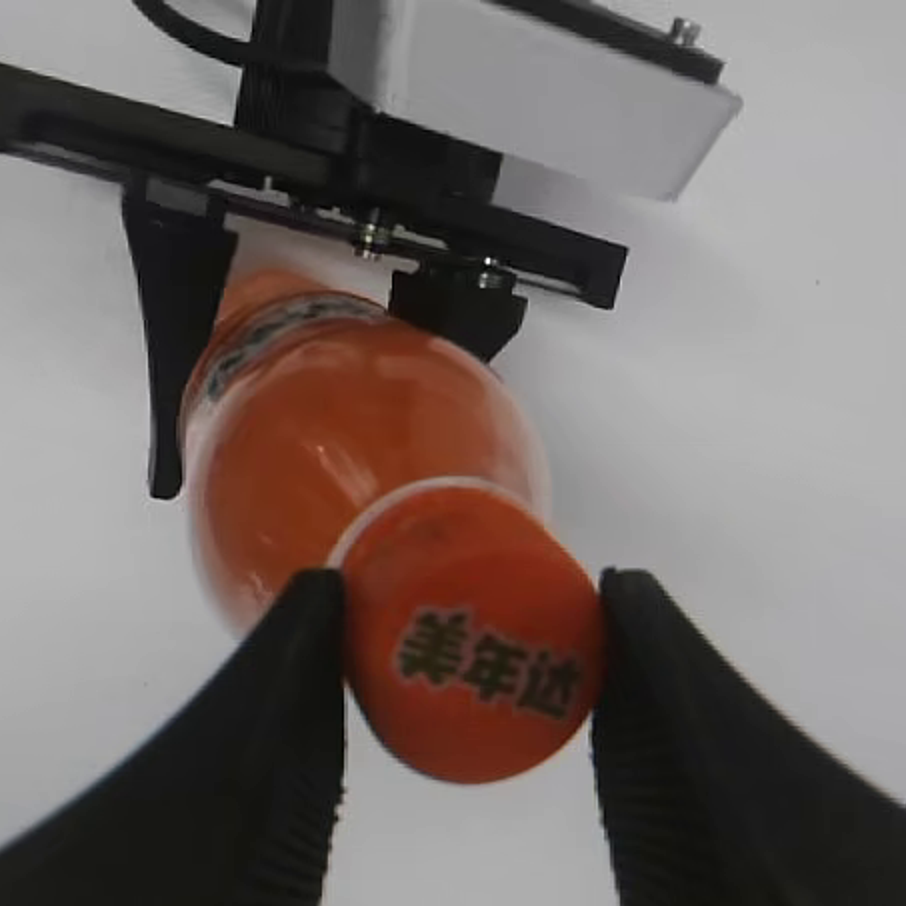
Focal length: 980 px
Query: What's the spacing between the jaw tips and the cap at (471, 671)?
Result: 0.6 in
